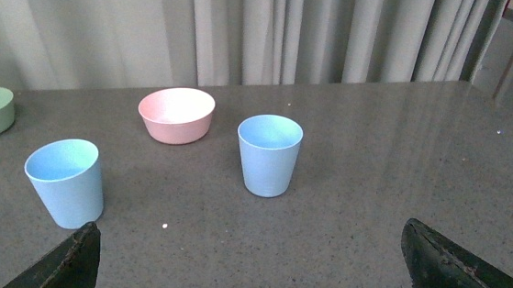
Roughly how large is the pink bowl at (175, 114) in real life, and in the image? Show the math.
True size ≈ 11.3 cm
Edge pixels: (141, 116), (211, 116)
Apparent size = 211 - 141 = 70 px
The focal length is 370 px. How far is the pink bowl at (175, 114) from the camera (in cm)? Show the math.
Distance = focal length × true size / apparent size = 370 × 11.3 / 70 = 59.7 cm
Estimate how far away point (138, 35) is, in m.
0.694
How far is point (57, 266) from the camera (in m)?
0.078
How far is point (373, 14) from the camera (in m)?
0.658
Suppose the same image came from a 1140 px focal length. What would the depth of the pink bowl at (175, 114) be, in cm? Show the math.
Distance = focal length × true size / apparent size = 1140 × 11.3 / 70 = 184.0 cm
